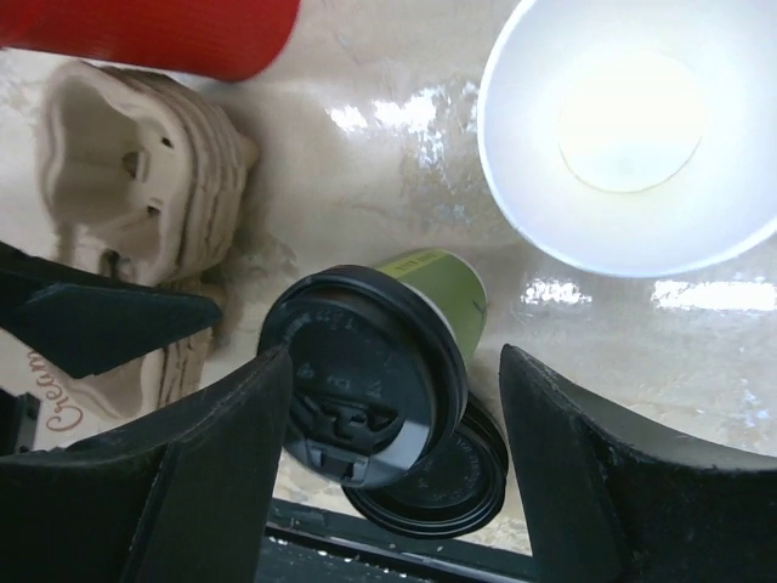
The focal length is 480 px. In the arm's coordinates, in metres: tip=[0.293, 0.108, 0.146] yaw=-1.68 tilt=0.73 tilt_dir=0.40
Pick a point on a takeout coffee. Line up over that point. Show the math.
Takeout coffee: pixel (364, 371)
Going straight down, the gripper lands at: (412, 340)
Gap right in the image ≈ -0.018 m
Gap up in the image ≈ -0.013 m
Image right, in the arm's axes = (cos(yaw), sin(yaw)) = (cos(-1.68), sin(-1.68)) = (-0.109, -0.994)
Image up, in the arm's axes = (-sin(yaw), cos(yaw)) = (0.994, -0.109)
Move = gap right · image right + gap up · image up = -0.018 · (-0.109, -0.994) + (-0.013) · (0.994, -0.109) = (-0.011, 0.019) m
Target = tip + move = (0.293, 0.108) + (-0.011, 0.019) = (0.282, 0.127) m
Length of the move = √((-0.011)² + 0.019²) = 0.022 m
Lined up already (within 0.02 m)? 0.022 ≥ 0.02, so no
